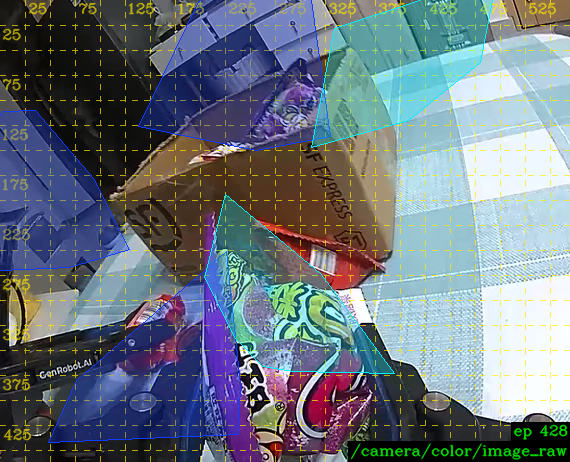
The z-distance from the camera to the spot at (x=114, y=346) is 215 mm.
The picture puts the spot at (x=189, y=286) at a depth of 343 mm.
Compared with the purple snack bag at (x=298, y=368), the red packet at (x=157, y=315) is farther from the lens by 172 mm.
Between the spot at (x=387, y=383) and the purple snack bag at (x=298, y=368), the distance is 26 mm.
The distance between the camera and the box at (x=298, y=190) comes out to 216 mm.
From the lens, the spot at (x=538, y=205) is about 203 mm away.
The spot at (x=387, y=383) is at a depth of 85 mm.
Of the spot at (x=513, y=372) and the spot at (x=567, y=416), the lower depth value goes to the spot at (x=567, y=416).
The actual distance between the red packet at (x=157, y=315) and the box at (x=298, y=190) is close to 152 mm.
